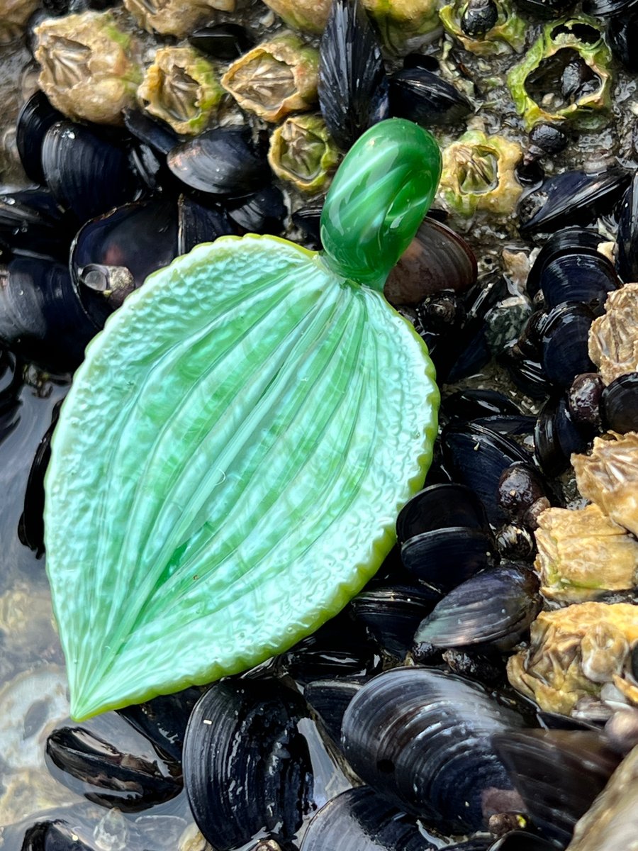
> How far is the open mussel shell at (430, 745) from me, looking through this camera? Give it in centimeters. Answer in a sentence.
The z-distance from the camera to the open mussel shell at (430, 745) is 10.0 cm.
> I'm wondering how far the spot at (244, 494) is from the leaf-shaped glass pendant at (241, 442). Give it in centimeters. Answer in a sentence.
Going straight from the leaf-shaped glass pendant at (241, 442) to the spot at (244, 494) covers 0.5 cm.
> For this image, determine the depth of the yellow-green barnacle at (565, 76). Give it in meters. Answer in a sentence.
Relative to the camera, the yellow-green barnacle at (565, 76) sits at a depth of 0.120 m.
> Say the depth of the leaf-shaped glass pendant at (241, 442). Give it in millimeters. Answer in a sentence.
The leaf-shaped glass pendant at (241, 442) is at a depth of 111 mm.
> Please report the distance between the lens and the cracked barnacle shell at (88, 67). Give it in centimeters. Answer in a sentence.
Measured from the camera, the cracked barnacle shell at (88, 67) is 12.7 cm away.
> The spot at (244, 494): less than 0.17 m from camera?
yes
